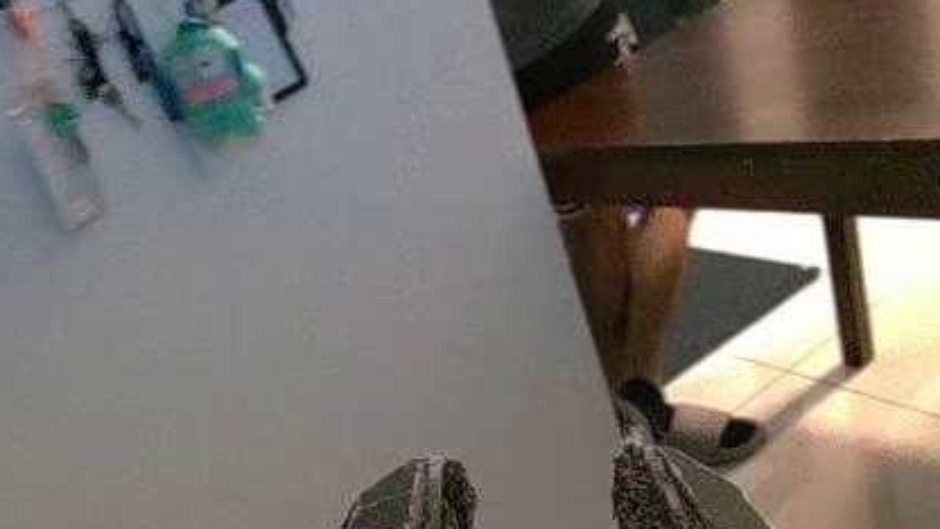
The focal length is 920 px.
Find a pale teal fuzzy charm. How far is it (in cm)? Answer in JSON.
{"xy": [215, 82], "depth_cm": 71.4}
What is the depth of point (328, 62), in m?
0.783
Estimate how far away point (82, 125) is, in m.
0.693
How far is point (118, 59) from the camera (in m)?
0.695
